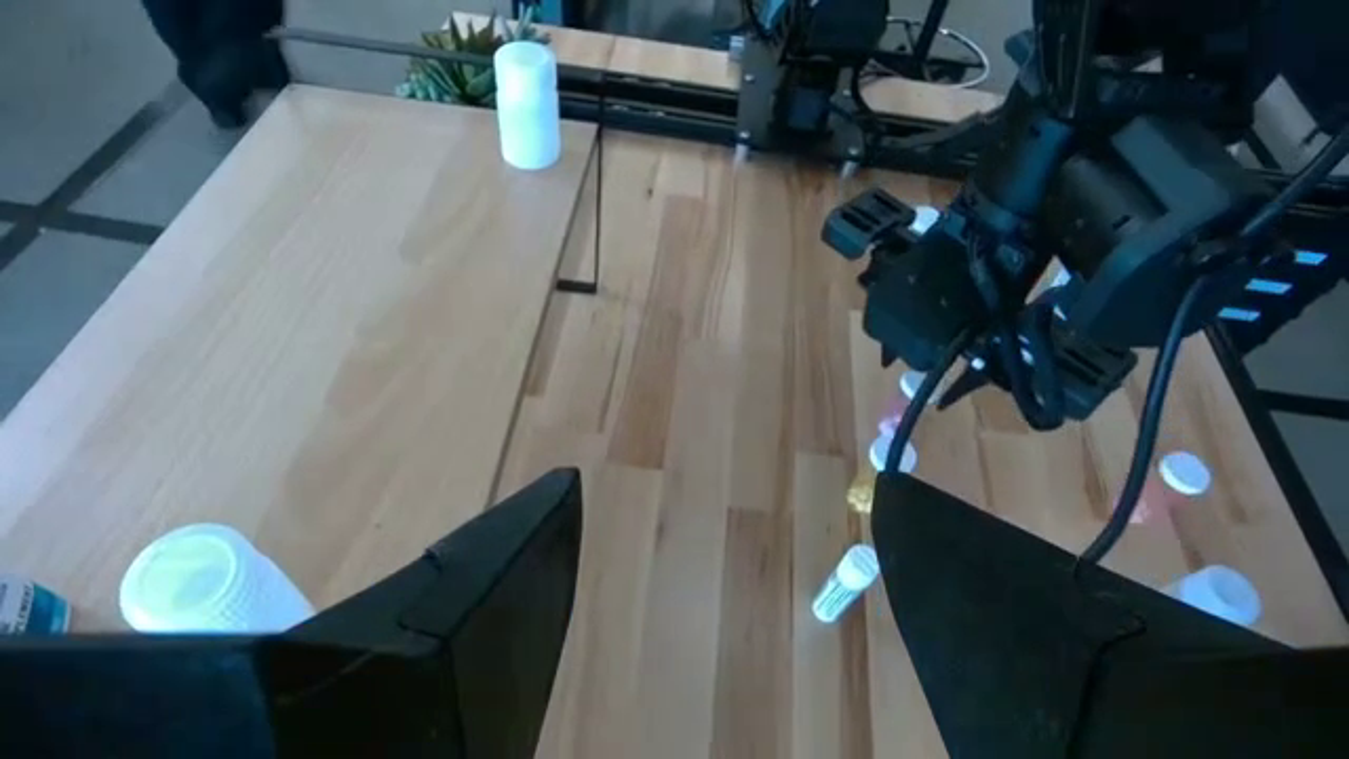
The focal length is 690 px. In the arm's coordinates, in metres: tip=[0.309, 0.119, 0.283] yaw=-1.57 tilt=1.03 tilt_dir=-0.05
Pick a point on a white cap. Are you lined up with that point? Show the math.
White cap: pixel (1183, 466)
Spot straight below the gripper: below the image
Offset right in the image ≈ 0.318 m
Offset up in the image ≈ 0.169 m
Image right, in the arm's axes = (cos(yaw), sin(yaw)) = (cos(-1.57), sin(-1.57)) = (0.001, -1.000)
Image up, in the arm's axes = (-sin(yaw), cos(yaw)) = (1.000, 0.001)
Move = offset right * image right + offset up * image up = 0.318 * (0.001, -1.000) + 0.169 * (1.000, 0.001) = (0.169, -0.318) m
Goal = tip + move = (0.309, 0.119) + (0.169, -0.318) = (0.478, -0.199) m
Distance to move = sqrt(0.169^2 + (-0.318)^2) = 0.360 m
Lined up (within 0.02 m)? 0.360 >= 0.02, so no
